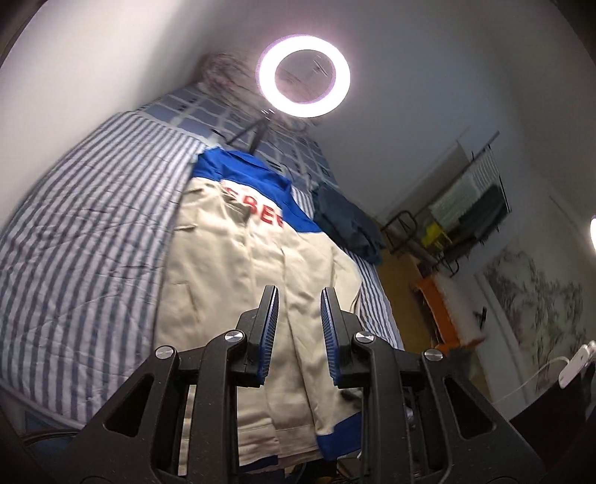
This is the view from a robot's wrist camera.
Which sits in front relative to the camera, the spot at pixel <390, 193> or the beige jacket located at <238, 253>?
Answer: The beige jacket located at <238, 253>, I think.
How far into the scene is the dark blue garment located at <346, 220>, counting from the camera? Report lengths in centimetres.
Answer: About 75.5 cm from the camera.
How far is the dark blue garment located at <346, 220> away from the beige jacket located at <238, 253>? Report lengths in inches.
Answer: Around 17.5 in.
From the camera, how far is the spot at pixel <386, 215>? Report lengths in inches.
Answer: Its depth is about 100.5 in.
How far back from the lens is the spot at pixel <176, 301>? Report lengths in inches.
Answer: 11.0 in from the camera.
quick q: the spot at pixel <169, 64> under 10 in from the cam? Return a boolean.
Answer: false
